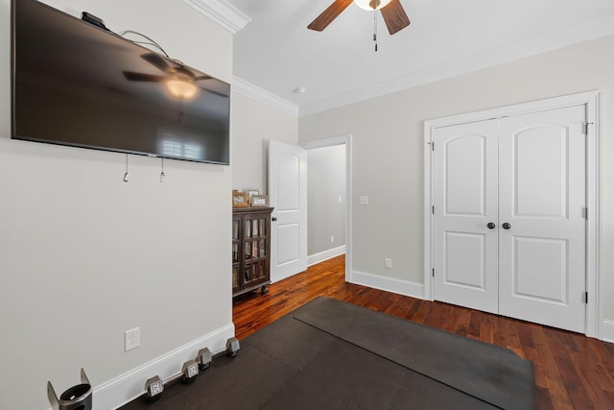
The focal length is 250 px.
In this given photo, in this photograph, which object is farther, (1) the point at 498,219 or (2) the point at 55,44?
(1) the point at 498,219

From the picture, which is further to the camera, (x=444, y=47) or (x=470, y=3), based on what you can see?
(x=444, y=47)

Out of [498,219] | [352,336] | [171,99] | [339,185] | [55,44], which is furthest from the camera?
[339,185]

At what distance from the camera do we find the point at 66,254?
125cm

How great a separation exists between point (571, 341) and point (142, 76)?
146 inches

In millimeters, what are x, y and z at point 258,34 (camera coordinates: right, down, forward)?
(-430, -1516, 2215)

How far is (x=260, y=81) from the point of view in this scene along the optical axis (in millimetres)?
3135

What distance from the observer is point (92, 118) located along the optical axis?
1273mm

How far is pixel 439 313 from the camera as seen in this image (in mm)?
2576

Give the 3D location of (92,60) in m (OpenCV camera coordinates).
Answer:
(-1.08, -0.73, 1.26)

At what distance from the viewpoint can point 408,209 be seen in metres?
3.05

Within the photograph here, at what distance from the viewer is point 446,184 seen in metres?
2.81

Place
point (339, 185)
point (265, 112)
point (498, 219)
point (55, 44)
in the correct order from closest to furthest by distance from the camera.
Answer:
1. point (55, 44)
2. point (498, 219)
3. point (265, 112)
4. point (339, 185)

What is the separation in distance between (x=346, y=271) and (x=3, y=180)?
3.29 metres

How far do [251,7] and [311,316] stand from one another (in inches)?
106

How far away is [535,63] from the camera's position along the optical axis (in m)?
2.33

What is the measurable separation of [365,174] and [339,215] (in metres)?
2.08

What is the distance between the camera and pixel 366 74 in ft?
9.71

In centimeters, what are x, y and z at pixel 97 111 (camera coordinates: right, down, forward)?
(-108, -48, 129)

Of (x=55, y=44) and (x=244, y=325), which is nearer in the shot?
(x=55, y=44)

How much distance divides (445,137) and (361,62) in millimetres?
1249

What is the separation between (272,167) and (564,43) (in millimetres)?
3164

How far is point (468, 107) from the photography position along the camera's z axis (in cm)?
267
